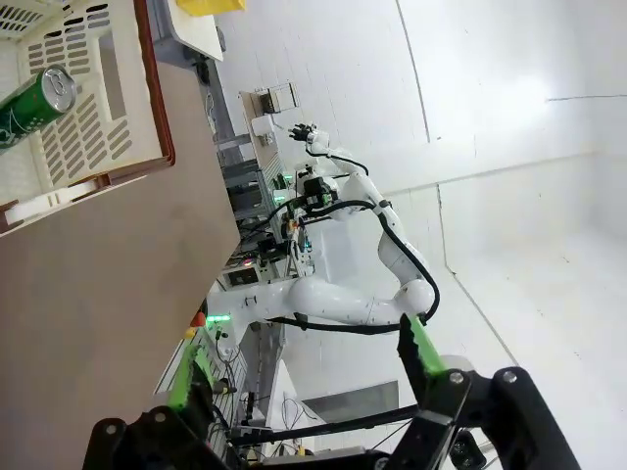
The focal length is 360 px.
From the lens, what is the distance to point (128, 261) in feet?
1.786

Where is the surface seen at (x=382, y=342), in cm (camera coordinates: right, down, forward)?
(79.1, 118.6, 405.1)

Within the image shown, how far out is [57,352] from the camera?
335 mm

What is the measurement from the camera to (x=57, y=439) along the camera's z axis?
0.284 metres

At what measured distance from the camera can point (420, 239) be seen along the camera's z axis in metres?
4.832

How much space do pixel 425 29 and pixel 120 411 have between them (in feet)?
15.251

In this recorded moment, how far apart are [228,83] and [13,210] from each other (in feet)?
15.066

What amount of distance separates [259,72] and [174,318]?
13.571 feet

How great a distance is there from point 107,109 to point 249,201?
100.08 inches

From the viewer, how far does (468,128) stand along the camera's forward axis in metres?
4.160

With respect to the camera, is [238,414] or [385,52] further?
[385,52]

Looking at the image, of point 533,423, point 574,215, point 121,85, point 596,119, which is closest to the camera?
point 533,423

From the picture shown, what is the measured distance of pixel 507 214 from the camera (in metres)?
4.578

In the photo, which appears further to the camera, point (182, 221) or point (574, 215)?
point (574, 215)

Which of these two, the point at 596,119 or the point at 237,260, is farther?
the point at 596,119

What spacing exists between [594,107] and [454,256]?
124.57 inches

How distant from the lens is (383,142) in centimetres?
434.4

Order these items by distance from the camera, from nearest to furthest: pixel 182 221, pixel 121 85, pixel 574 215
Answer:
pixel 121 85
pixel 182 221
pixel 574 215

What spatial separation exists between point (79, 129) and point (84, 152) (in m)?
0.028

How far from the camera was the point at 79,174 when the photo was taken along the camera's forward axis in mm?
352

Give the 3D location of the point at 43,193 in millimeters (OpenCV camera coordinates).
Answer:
(-343, -62, 351)

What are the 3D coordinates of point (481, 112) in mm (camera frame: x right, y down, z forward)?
(2148, -1690, 4049)

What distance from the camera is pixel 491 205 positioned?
4552 mm
